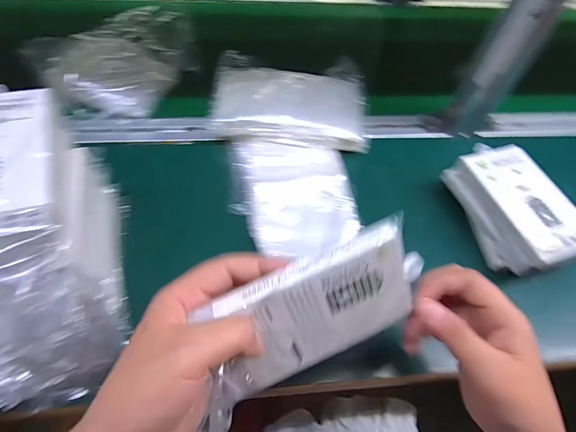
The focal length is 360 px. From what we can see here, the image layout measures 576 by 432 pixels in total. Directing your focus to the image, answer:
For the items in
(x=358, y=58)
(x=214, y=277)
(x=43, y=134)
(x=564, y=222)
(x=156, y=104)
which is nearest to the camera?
(x=214, y=277)

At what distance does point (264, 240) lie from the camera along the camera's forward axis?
0.377m

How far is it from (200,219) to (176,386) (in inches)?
9.42

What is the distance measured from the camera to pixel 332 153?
1.504ft

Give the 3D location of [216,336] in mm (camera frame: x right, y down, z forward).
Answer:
(-36, 61, 185)

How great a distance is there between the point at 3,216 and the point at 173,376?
0.144 m

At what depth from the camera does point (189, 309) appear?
20.9cm

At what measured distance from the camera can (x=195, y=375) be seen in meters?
0.176

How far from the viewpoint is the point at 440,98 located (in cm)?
49.3

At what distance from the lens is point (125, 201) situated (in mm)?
392

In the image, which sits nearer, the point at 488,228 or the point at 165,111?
the point at 488,228

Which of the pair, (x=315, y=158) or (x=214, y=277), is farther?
(x=315, y=158)

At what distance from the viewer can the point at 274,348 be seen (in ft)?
0.758

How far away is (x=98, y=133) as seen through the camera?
0.432 meters

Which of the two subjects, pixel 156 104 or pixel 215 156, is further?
pixel 156 104

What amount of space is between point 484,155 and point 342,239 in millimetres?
187

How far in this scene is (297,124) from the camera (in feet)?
1.442

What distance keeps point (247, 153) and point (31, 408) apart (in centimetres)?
31.4

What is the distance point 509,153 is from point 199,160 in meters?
0.354

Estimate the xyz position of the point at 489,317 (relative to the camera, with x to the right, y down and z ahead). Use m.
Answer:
(0.136, 0.069, 0.247)

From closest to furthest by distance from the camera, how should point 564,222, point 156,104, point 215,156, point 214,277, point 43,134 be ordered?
point 214,277
point 43,134
point 564,222
point 215,156
point 156,104

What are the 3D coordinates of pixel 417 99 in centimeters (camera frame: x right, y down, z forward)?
(17.8, -16.1, 50.3)

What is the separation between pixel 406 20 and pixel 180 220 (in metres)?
0.559
